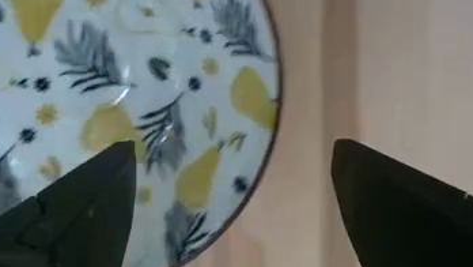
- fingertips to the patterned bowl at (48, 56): 0.090 meters
